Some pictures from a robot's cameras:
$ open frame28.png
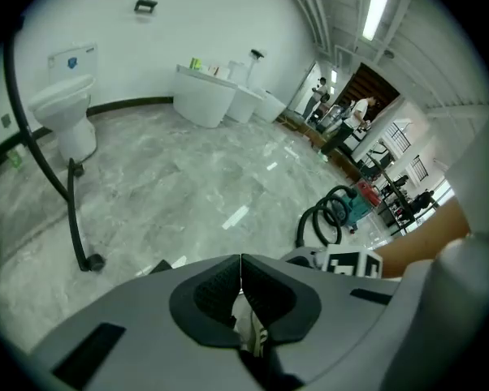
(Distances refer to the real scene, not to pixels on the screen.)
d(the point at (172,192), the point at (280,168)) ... 97 centimeters
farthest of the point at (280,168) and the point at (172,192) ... The point at (280,168)
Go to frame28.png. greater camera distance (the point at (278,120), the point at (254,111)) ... The point at (278,120)
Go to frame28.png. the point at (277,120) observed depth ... 289 centimeters
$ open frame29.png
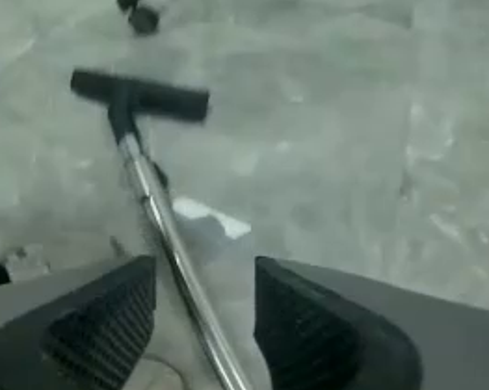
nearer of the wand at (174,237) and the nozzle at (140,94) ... The wand
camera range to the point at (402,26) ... 52 centimeters
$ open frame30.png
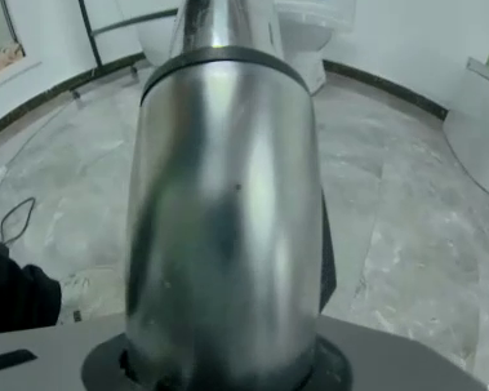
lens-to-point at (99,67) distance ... 118 centimeters
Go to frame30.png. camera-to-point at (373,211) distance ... 48 centimeters
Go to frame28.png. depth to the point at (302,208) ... 91 centimeters
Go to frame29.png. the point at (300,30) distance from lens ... 51 centimeters
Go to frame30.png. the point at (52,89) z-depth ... 107 centimeters
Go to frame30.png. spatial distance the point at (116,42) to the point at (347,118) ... 215 centimeters
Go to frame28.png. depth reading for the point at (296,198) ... 96 centimeters
